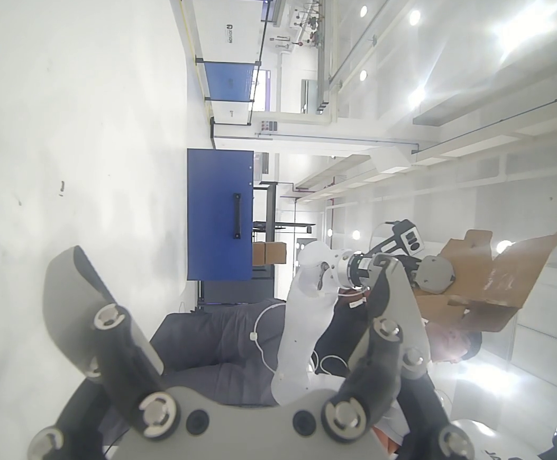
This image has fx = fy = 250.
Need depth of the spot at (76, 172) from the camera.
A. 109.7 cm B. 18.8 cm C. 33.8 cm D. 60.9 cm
B.
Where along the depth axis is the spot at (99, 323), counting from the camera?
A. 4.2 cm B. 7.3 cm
B.
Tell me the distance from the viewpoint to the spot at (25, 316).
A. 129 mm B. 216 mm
A.
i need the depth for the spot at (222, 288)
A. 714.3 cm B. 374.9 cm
B.
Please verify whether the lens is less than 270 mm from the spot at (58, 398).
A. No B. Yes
B.
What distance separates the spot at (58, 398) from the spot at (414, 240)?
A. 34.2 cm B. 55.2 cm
B.
